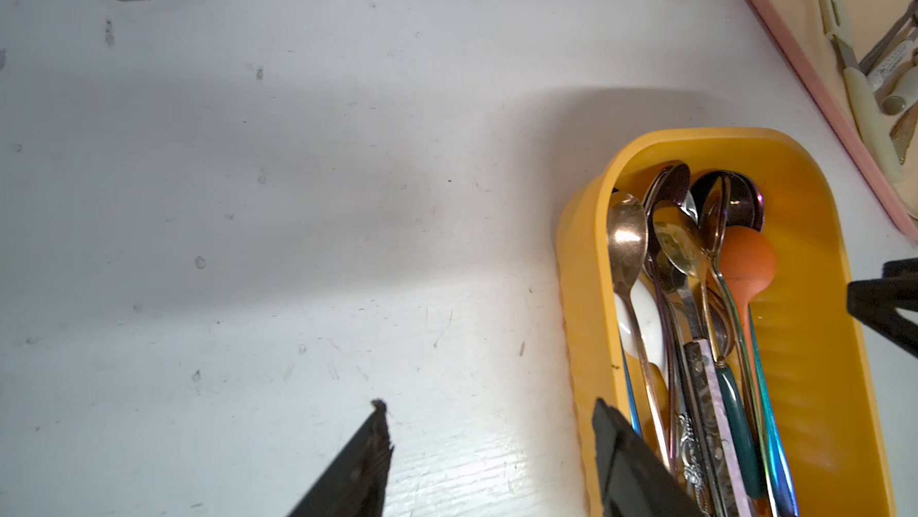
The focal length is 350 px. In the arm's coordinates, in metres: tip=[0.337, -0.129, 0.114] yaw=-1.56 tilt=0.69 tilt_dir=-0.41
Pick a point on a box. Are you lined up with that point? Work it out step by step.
Box: at (834, 353)
Going straight down, the gripper lands at: (434, 354)
Offset right in the picture ≈ 0.224 m
Offset up in the picture ≈ -0.003 m
Picture right, in the arm's axes = (cos(yaw), sin(yaw)) = (cos(-1.56), sin(-1.56)) = (0.011, -1.000)
Picture up, in the arm's axes = (-sin(yaw), cos(yaw)) = (1.000, 0.011)
Move = offset right × picture right + offset up × picture up = 0.224 × (0.011, -1.000) + (-0.003) × (1.000, 0.011) = (-0.001, -0.224) m
Target = tip + move = (0.337, -0.129) + (-0.001, -0.224) = (0.336, -0.353) m
Distance to move = √((-0.001)² + (-0.224)²) = 0.224 m
Lined up (within 0.02 m)? 0.224 ≥ 0.02, so no
